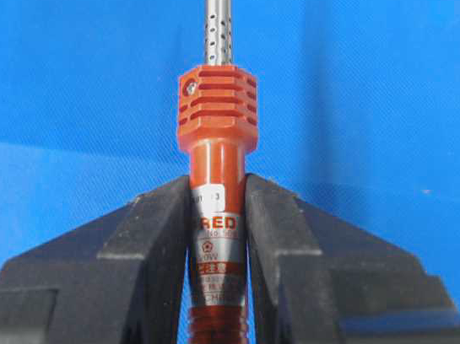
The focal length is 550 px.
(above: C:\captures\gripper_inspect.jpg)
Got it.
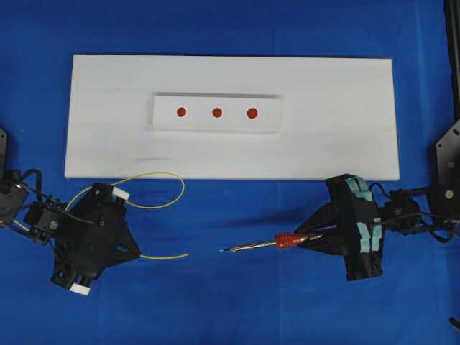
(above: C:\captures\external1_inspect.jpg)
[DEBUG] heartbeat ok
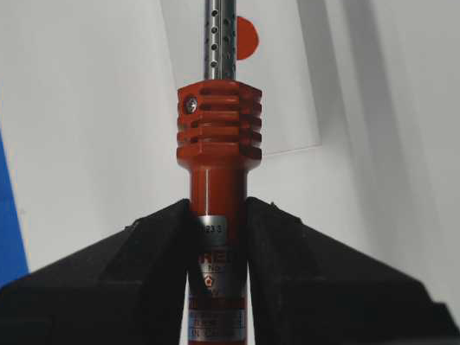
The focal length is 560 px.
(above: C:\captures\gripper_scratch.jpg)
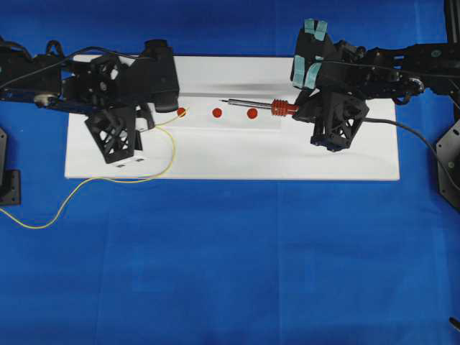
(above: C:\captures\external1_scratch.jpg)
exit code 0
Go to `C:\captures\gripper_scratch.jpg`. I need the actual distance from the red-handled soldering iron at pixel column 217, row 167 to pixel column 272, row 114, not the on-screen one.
Around 8.0 centimetres.
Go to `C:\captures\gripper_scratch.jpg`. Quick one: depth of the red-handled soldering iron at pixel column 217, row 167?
The depth is 15.3 centimetres.
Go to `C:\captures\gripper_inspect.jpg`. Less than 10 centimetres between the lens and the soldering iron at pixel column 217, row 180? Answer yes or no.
no
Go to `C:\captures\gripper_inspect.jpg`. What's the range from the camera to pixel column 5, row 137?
Looks like 23.1 centimetres.
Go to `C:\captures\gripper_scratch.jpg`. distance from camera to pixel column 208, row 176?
I'd estimate 15.4 centimetres.
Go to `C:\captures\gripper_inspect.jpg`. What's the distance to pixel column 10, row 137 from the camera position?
23.1 centimetres.
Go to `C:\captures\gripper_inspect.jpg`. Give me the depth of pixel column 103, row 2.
24.7 centimetres, roughly.
